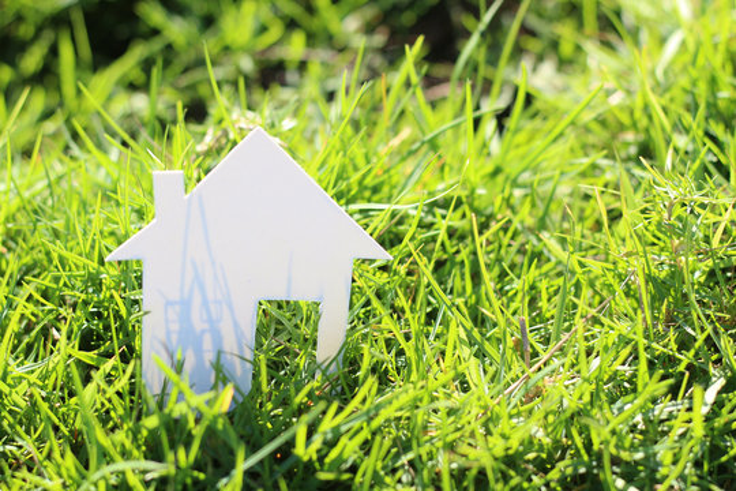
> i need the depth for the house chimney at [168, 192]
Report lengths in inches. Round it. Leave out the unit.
12
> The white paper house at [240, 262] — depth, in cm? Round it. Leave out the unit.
31
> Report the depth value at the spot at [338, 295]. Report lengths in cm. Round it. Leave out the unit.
31
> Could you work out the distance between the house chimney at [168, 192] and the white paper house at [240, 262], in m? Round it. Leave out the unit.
0.03
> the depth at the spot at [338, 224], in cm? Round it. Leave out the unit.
31
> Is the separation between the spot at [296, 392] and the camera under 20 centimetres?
no
